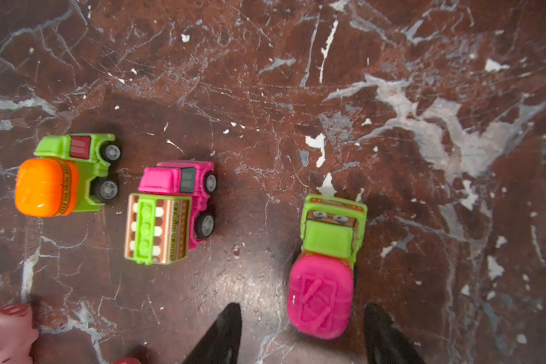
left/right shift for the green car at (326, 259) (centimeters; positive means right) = +1.2
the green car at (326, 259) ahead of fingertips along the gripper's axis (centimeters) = 0.8
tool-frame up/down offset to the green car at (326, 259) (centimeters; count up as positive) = +2.0
